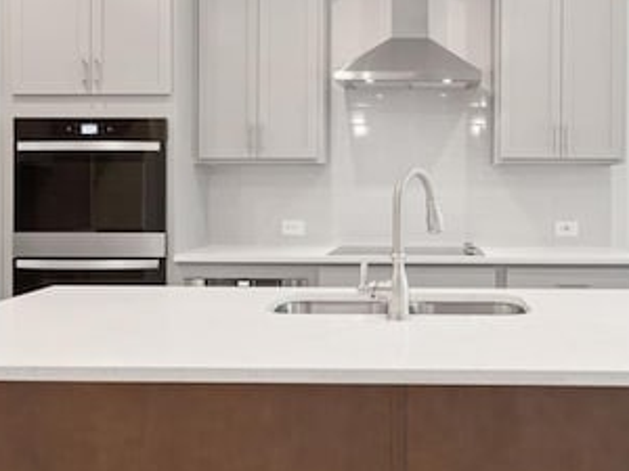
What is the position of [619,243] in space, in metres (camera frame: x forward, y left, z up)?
(4.31, -1.67, -0.05)

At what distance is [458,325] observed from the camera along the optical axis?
1.94 metres

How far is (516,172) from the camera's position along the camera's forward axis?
14.3 ft

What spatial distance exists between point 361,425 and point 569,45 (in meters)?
2.89

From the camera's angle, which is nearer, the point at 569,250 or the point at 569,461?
the point at 569,461

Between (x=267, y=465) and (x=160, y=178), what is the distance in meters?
2.43

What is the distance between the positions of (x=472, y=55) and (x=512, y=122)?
540 mm

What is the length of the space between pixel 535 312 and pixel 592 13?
2385 millimetres

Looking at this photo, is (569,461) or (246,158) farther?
(246,158)

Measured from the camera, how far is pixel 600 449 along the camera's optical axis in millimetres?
1614

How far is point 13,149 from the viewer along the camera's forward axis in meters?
3.99

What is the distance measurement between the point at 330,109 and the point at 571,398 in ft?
9.96

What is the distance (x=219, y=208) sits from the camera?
4570mm

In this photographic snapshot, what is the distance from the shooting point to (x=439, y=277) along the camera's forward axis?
3.83 meters

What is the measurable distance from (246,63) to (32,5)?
1.03 m

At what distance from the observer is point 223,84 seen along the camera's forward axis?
420 centimetres

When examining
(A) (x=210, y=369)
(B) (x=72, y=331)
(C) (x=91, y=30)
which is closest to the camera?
(A) (x=210, y=369)

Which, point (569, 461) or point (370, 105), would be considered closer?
point (569, 461)

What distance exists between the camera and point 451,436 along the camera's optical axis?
1.65 meters

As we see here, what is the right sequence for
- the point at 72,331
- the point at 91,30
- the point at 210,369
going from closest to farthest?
the point at 210,369 → the point at 72,331 → the point at 91,30

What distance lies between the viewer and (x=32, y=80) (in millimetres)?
3986

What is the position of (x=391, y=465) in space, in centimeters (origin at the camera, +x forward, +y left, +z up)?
(167, -16, -47)

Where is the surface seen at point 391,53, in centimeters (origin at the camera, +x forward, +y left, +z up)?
(405, -39, 92)
